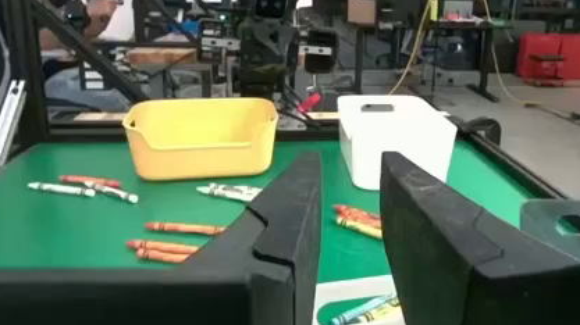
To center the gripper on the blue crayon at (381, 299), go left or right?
Right

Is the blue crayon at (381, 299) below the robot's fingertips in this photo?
Yes

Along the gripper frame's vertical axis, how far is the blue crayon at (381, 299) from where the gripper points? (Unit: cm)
Down: 23.1 cm

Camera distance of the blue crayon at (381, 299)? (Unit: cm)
Approximately 37.3 cm

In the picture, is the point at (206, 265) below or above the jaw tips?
Below

